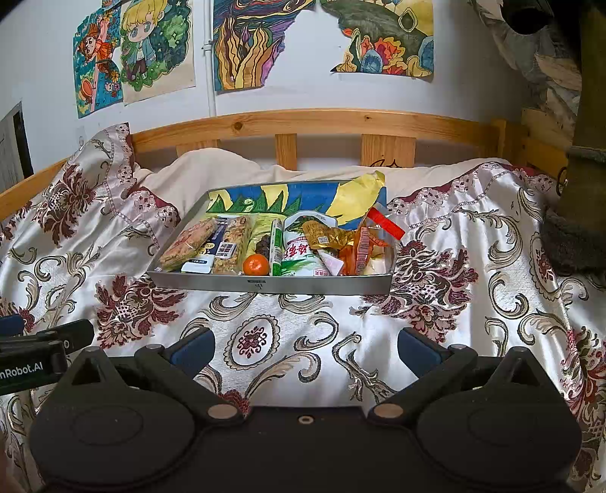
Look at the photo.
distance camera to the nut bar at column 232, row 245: 0.41 m
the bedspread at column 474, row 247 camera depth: 0.33 m
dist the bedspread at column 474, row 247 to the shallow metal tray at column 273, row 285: 0.27 m
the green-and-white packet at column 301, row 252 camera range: 0.39 m
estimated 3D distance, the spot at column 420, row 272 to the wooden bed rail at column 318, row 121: 0.39 m
